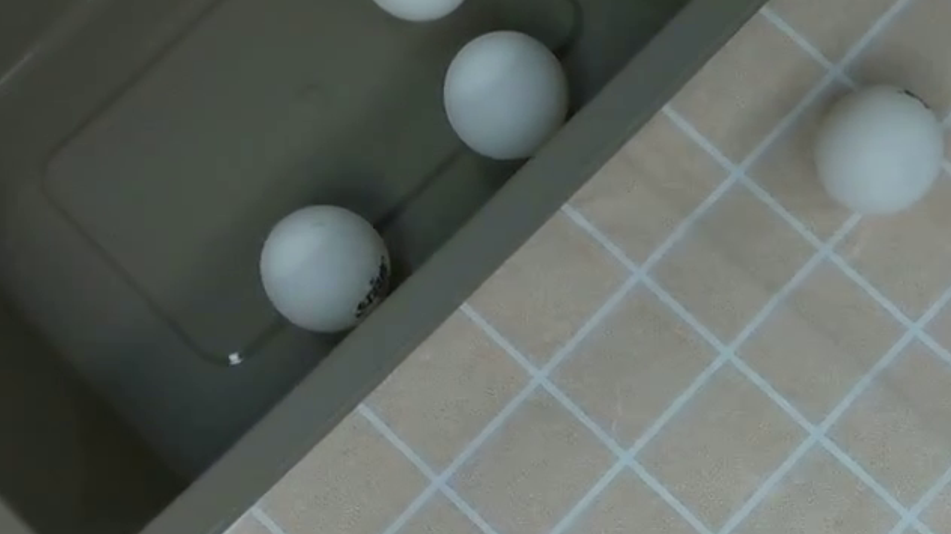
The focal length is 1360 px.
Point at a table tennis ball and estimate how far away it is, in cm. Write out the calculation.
Location: (876, 143)
Edges: (814, 151), (942, 151)
Apparent size = 942 - 814 = 128 px
Physical size ≈ 4.0 cm
Depth = focal length * physical size / apparent size = 1360 * 4.0 / 128 = 42.5 cm
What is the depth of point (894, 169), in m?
0.420
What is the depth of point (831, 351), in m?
0.444
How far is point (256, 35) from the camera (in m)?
0.475
